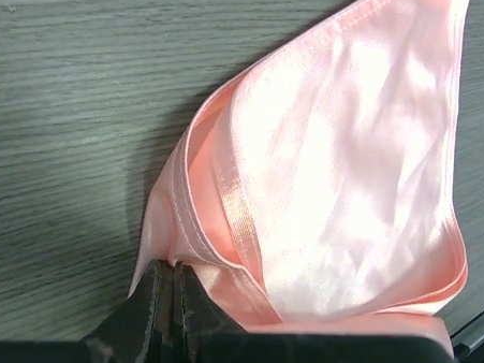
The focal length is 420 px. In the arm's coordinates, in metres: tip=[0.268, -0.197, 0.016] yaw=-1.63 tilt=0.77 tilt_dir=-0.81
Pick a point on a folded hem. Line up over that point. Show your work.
Folded hem: pixel (239, 218)
Going straight down, the gripper lands at: (160, 264)
Gap right in the picture ≈ 0.034 m
Gap up in the picture ≈ 0.012 m
Picture right, in the arm's axes = (cos(yaw), sin(yaw)) = (cos(-1.63), sin(-1.63)) = (-0.059, -0.998)
Picture up, in the arm's axes = (-sin(yaw), cos(yaw)) = (0.998, -0.059)
Move = gap right × picture right + gap up × picture up = 0.034 × (-0.059, -0.998) + 0.012 × (0.998, -0.059) = (0.010, -0.035) m
New position = tip + move = (0.268, -0.197) + (0.010, -0.035) = (0.278, -0.232) m
Distance to move = √(0.010² + (-0.035)²) = 0.036 m
Lined up to begin with (within 0.02 m)? 0.036 ≥ 0.02, so no
